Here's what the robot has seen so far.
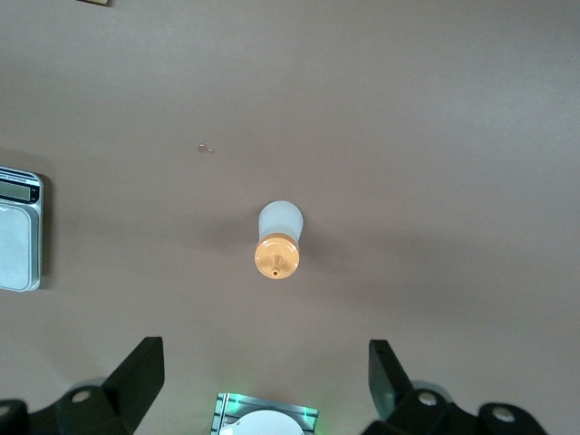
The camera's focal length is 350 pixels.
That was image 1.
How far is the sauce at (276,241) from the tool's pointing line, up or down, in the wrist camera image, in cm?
0.5 centimetres up.
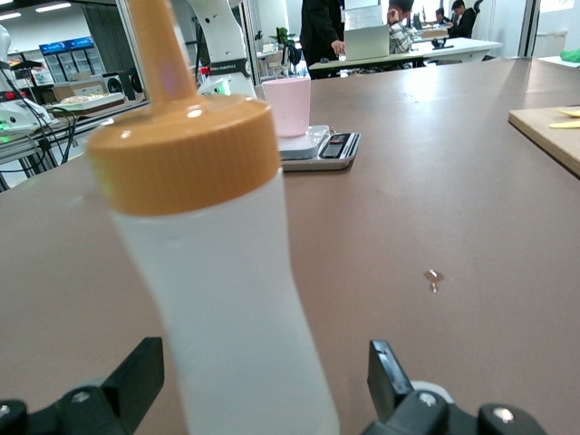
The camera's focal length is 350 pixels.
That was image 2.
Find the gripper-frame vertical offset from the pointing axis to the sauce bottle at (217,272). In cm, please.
5.3 centimetres up.
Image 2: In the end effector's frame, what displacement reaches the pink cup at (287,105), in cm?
0.8 centimetres right, 18.7 centimetres up, 39.0 centimetres forward.
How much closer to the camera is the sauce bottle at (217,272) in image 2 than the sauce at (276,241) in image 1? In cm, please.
31.6 centimetres.
